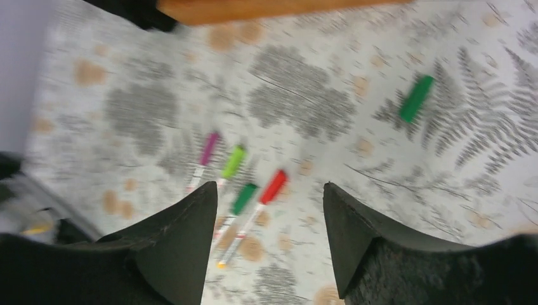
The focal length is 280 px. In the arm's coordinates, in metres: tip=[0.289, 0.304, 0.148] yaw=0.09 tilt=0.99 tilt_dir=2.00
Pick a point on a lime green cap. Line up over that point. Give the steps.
Lime green cap: pixel (238, 154)
Where the gripper would land: (334, 176)
Offset right in the picture ~ -0.106 m
Offset up in the picture ~ 0.023 m
Picture right, in the arm's axes = (cos(yaw), sin(yaw)) = (cos(0.09), sin(0.09)) = (0.996, 0.090)
Picture up, in the arm's axes = (-sin(yaw), cos(yaw)) = (-0.090, 0.996)
Move = offset right * picture right + offset up * picture up = -0.106 * (0.996, 0.090) + 0.023 * (-0.090, 0.996) = (-0.108, 0.013) m
Target = tip + move = (0.289, 0.304) + (-0.108, 0.013) = (0.181, 0.317) m
Distance to move = sqrt((-0.108)**2 + 0.013**2) = 0.109 m
Lined up to begin with (within 0.02 m)? 0.109 >= 0.02, so no
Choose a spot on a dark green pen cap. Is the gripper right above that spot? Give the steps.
Dark green pen cap: pixel (413, 101)
Where the gripper would land: (334, 176)
Offset right in the picture ~ 0.071 m
Offset up in the picture ~ 0.066 m
Picture right, in the arm's axes = (cos(yaw), sin(yaw)) = (cos(0.09), sin(0.09)) = (0.996, 0.090)
Picture up, in the arm's axes = (-sin(yaw), cos(yaw)) = (-0.090, 0.996)
Move = offset right * picture right + offset up * picture up = 0.071 * (0.996, 0.090) + 0.066 * (-0.090, 0.996) = (0.065, 0.072) m
Target = tip + move = (0.289, 0.304) + (0.065, 0.072) = (0.354, 0.376) m
Distance to move = sqrt(0.065**2 + 0.072**2) = 0.097 m
Lined up (within 0.02 m)? 0.097 >= 0.02, so no
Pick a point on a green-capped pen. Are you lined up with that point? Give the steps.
Green-capped pen: pixel (247, 192)
Where the gripper would land: (334, 176)
Offset right in the picture ~ -0.095 m
Offset up in the picture ~ -0.021 m
Picture right, in the arm's axes = (cos(yaw), sin(yaw)) = (cos(0.09), sin(0.09)) = (0.996, 0.090)
Picture up, in the arm's axes = (-sin(yaw), cos(yaw)) = (-0.090, 0.996)
Move = offset right * picture right + offset up * picture up = -0.095 * (0.996, 0.090) + (-0.021) * (-0.090, 0.996) = (-0.093, -0.029) m
Target = tip + move = (0.289, 0.304) + (-0.093, -0.029) = (0.196, 0.275) m
Distance to move = sqrt((-0.093)**2 + (-0.029)**2) = 0.097 m
Lined up (within 0.02 m)? 0.097 >= 0.02, so no
